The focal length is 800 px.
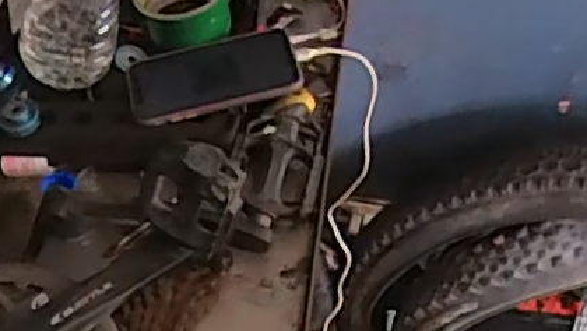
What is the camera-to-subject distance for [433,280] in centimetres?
121.2

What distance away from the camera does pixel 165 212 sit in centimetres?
64.9

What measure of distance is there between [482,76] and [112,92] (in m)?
0.586

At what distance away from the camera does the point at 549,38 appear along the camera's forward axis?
3.573 ft

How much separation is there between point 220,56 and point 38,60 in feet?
0.544

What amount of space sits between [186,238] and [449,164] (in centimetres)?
72.4

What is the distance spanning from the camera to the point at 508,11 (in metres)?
1.058

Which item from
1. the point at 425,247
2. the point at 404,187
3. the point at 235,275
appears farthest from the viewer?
the point at 404,187

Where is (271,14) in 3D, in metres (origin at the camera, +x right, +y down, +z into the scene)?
(-0.024, -0.158, 0.863)

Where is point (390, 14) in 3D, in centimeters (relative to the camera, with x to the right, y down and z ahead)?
(11.8, -18.7, 104.5)

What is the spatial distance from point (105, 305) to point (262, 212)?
6.04 inches

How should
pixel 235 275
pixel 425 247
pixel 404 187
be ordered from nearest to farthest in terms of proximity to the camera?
1. pixel 235 275
2. pixel 425 247
3. pixel 404 187

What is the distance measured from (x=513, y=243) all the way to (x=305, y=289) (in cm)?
54.4

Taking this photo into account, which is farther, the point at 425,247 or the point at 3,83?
the point at 425,247

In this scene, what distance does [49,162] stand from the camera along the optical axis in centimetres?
72.2

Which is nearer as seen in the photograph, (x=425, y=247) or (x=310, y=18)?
(x=310, y=18)

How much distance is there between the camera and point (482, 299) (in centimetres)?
116.2

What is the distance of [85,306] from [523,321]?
1035 mm

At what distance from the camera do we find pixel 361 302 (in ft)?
4.073

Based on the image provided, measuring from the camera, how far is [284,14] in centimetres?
87.2

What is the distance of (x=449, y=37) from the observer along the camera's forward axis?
1085mm

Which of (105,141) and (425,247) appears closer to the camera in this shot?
(105,141)

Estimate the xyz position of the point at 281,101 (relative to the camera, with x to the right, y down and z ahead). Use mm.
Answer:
(-12, -59, 750)
